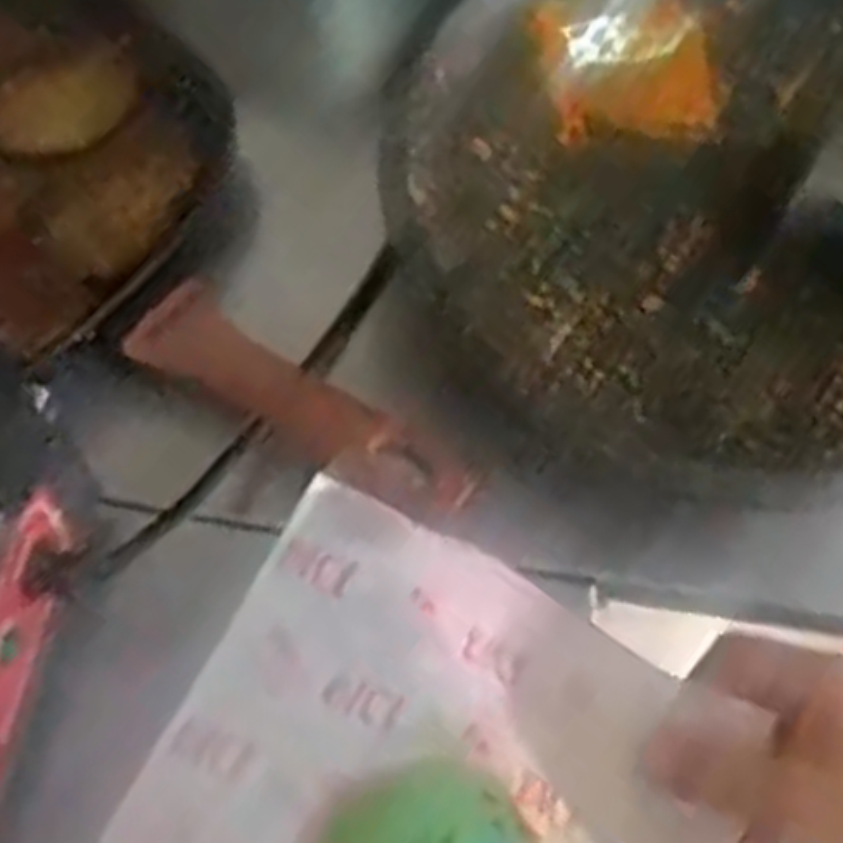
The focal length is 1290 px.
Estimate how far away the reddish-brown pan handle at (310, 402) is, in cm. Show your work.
Endpoints: (147, 311), (472, 492)
Physical span ≈ 17.0 cm
Apparent span = √((472 − 147)² + (492 − 311)²) = 372 px
Depth = focal length × physical span ÷ apparent span = 1290 × 17.0 ÷ 372 = 59.0 cm
